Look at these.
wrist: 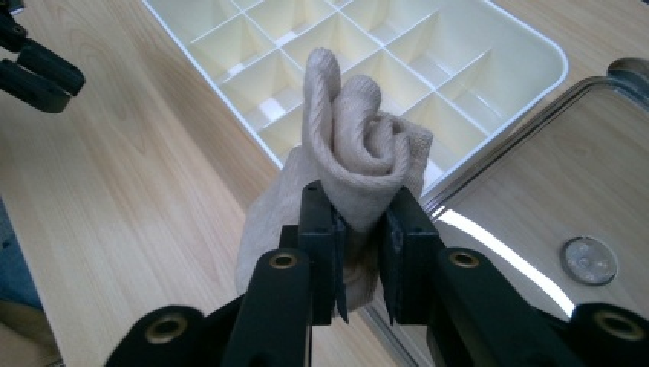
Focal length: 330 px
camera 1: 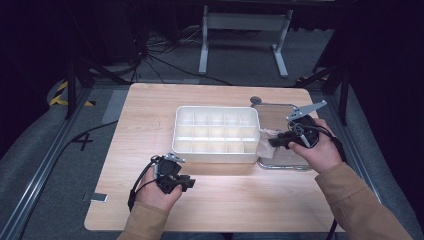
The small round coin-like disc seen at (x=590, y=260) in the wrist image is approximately 38 mm in width.
